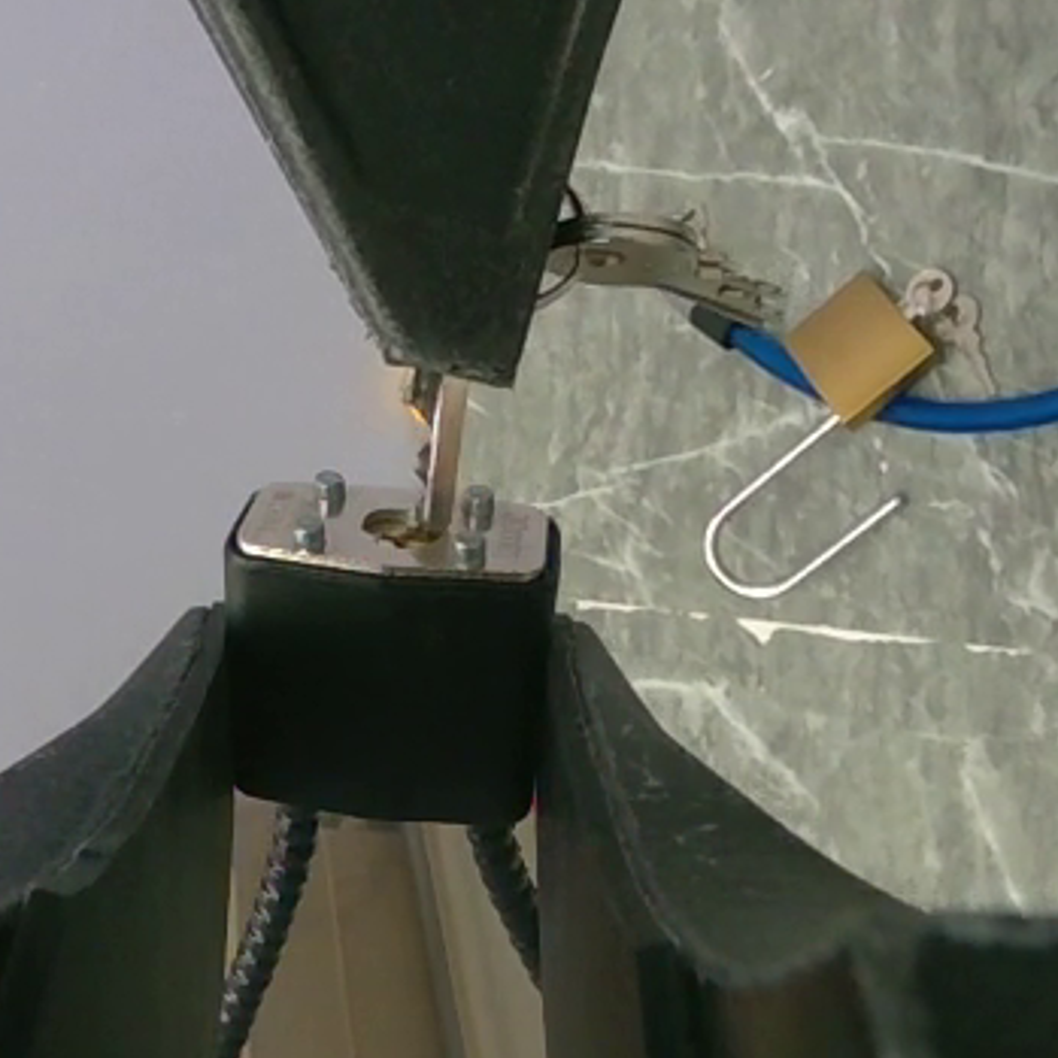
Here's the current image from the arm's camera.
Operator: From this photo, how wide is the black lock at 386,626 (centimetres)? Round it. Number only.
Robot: 3
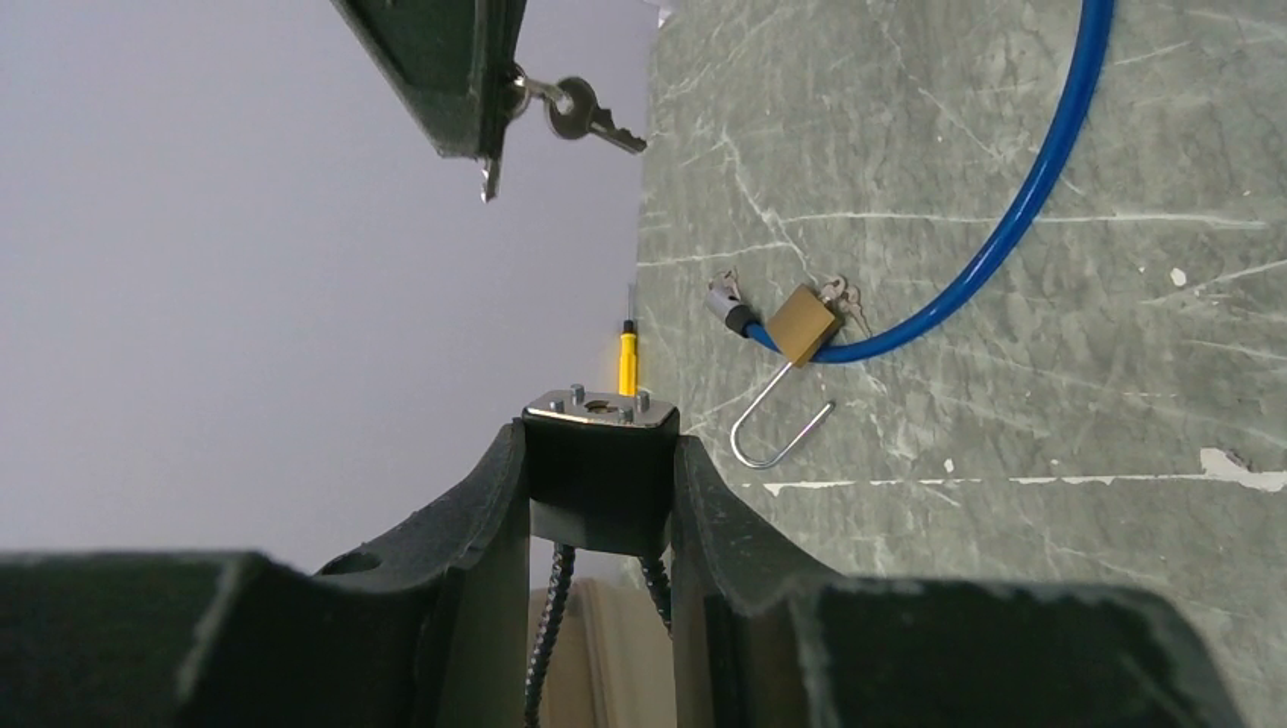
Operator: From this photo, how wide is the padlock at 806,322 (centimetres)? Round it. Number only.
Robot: 5
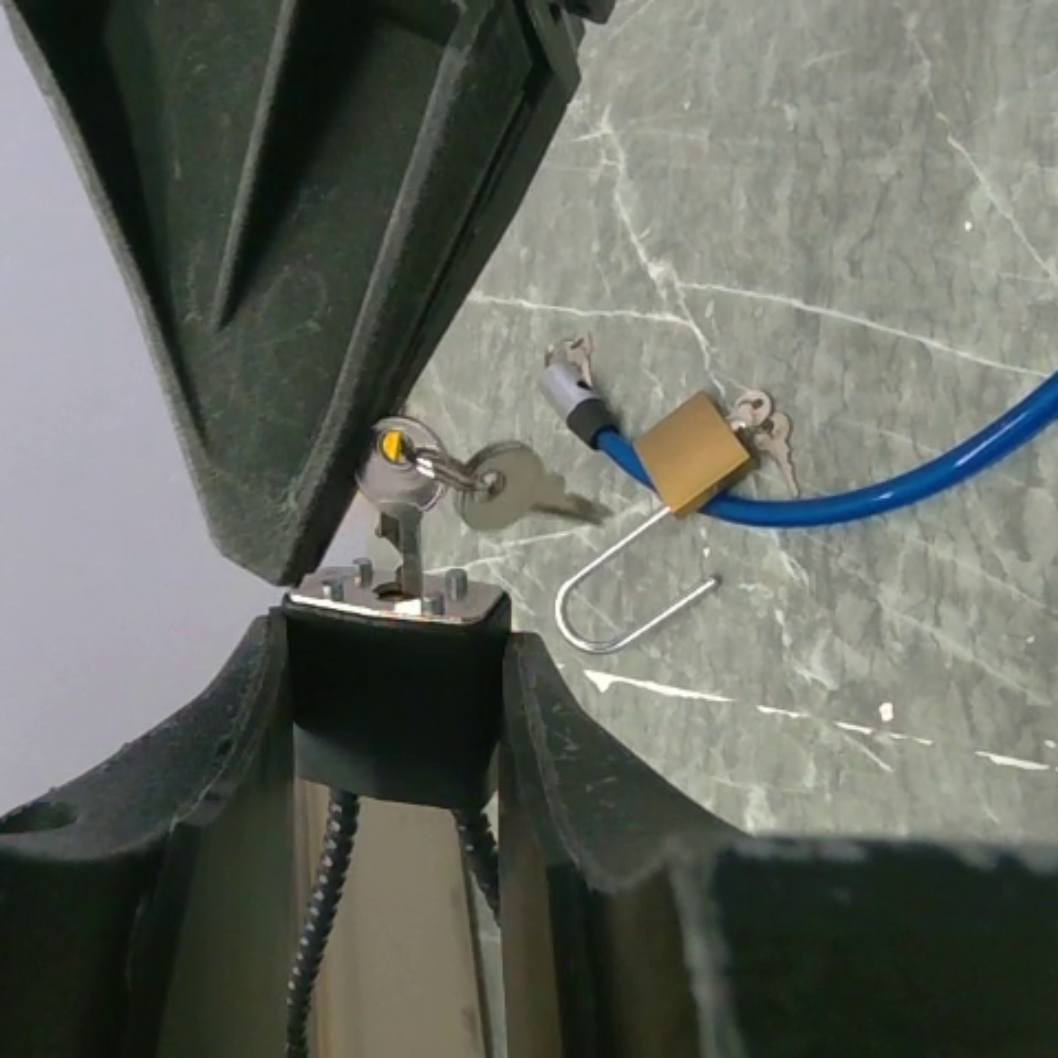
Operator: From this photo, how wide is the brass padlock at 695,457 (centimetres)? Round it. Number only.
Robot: 5
